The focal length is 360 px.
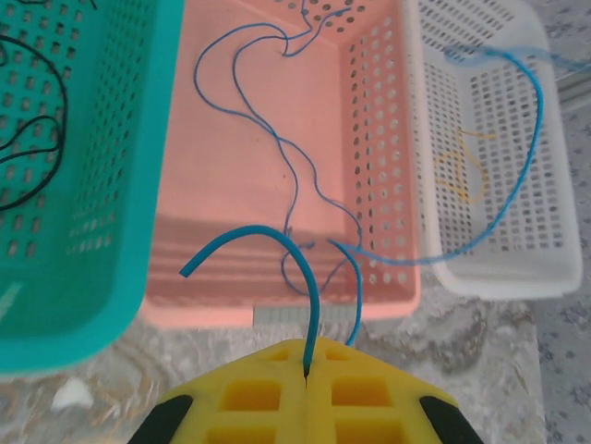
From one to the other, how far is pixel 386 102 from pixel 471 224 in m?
0.24

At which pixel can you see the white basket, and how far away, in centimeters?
(480, 278), 29.6 centimeters

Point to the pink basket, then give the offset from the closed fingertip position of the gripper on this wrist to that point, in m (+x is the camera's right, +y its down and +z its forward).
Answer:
[232, 177], offset (-0.057, -0.072, 0.207)

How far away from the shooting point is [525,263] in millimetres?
429

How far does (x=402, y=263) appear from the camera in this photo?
0.29 metres

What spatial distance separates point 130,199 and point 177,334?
0.14 meters

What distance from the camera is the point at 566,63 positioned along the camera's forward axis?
21.75 inches

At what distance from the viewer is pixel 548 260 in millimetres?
415

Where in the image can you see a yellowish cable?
[466,170]

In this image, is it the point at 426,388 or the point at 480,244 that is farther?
the point at 480,244

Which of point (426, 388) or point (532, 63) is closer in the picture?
point (426, 388)

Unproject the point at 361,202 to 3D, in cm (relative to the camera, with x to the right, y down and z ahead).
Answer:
(5.7, -1.9, 33.9)

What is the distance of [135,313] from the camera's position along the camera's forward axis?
0.499ft

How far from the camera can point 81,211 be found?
0.703 feet

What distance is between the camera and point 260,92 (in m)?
0.33

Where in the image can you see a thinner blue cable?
(276, 139)

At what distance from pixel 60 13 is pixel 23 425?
265 mm

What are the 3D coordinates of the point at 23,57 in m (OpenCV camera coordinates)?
(-0.178, -0.106, 0.231)

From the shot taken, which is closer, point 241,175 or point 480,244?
point 241,175

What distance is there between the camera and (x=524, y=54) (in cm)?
46.3

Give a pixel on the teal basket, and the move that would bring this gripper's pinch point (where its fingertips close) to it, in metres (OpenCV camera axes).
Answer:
(139, 185), offset (-0.073, -0.052, 0.069)

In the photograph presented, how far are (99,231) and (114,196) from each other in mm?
21
